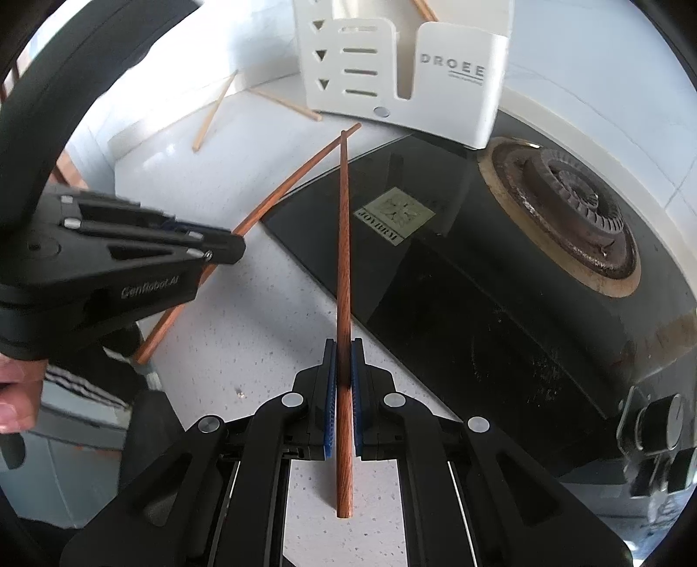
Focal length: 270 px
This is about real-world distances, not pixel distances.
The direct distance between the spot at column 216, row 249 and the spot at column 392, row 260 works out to 95 mm.
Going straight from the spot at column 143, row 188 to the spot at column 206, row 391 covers 239 mm.
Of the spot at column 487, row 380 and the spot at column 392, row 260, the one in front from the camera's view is the spot at column 487, row 380.
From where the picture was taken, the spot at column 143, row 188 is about 214 mm away.
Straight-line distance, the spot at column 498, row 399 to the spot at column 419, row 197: 138 mm.
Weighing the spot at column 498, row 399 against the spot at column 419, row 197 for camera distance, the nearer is the spot at column 498, row 399.
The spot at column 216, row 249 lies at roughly 122 mm from the camera.
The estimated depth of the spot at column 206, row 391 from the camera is 117 mm.
